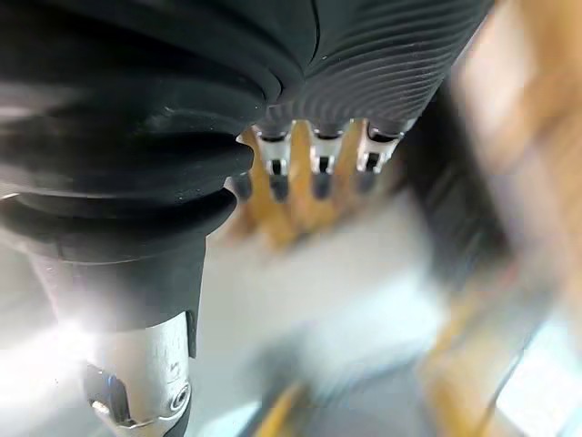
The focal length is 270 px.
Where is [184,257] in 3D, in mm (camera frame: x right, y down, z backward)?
(-25, 7, -69)

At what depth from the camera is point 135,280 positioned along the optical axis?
0.211 feet

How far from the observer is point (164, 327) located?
0.259 feet

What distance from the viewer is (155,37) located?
0.040 m

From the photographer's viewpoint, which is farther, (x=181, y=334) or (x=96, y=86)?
(x=181, y=334)

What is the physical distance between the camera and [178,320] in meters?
0.081

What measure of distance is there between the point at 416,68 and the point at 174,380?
0.388ft

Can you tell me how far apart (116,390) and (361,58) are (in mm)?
116

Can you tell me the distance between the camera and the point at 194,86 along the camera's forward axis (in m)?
0.047

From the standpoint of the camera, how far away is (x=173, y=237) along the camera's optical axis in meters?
0.061

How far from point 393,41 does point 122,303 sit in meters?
0.088

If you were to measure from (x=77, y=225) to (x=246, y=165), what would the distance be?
0.137ft

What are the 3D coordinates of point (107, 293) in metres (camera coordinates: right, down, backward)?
(-0.042, 0.015, -0.064)

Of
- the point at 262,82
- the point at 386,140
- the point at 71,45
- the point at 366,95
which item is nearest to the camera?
the point at 71,45

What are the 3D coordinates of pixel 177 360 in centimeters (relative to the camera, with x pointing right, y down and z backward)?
(-3.4, 4.2, -8.7)

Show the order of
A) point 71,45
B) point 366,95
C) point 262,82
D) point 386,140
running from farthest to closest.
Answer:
point 386,140
point 366,95
point 262,82
point 71,45

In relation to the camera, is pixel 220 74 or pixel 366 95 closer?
pixel 220 74

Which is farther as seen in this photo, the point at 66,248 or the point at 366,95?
the point at 366,95

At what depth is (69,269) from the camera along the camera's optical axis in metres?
0.061

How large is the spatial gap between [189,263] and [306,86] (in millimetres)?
59

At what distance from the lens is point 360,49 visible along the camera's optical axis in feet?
0.201

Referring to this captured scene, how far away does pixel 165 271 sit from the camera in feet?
0.221

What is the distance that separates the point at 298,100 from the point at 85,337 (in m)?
0.092
